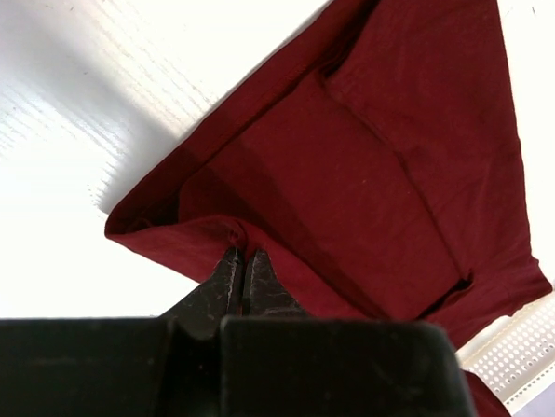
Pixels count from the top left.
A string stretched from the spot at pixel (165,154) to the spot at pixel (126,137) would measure 2cm.
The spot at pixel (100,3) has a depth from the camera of 14cm.
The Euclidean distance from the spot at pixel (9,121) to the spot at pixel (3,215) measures 5cm.
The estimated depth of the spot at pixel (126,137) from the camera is 17cm.
